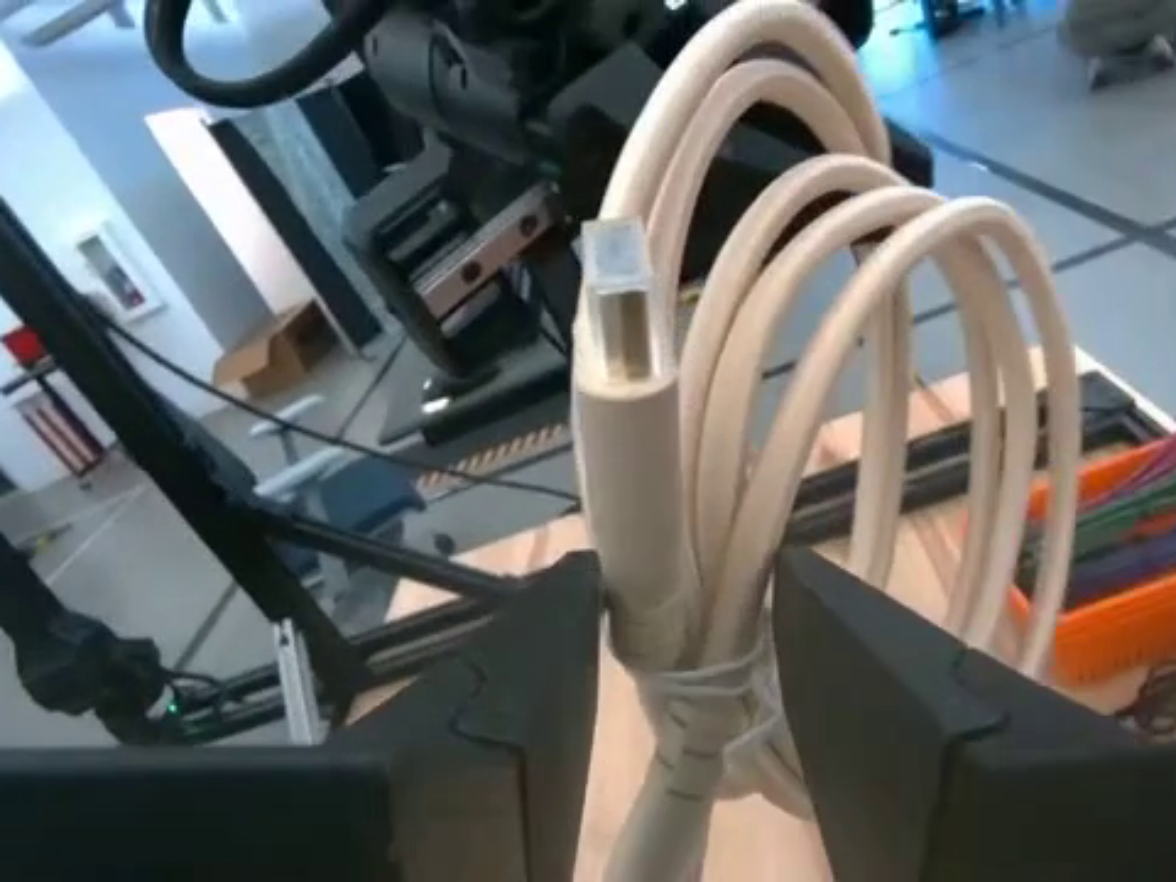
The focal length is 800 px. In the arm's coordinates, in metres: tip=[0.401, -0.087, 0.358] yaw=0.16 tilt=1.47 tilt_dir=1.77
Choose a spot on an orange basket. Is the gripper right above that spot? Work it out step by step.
Orange basket: pixel (1172, 616)
Going straight down, the gripper lands at: (695, 581)
Offset right in the picture ≈ 0.190 m
Offset up in the picture ≈ 0.257 m (measured in the arm's xy plane; from this camera angle, the point appears below the landing spot)
Picture right, in the arm's axes = (cos(yaw), sin(yaw)) = (cos(0.16), sin(0.16)) = (0.987, 0.159)
Picture up, in the arm's axes = (-sin(yaw), cos(yaw)) = (-0.159, 0.987)
Move = offset right × picture right + offset up × picture up = 0.190 × (0.987, 0.159) + 0.257 × (-0.159, 0.987) = (0.147, 0.284) m
Goal = tip + move = (0.401, -0.087) + (0.147, 0.284) = (0.548, 0.197) m
Length of the move = √(0.147² + 0.284²) = 0.320 m
Lined up (within 0.02 m)? 0.320 ≥ 0.02, so no
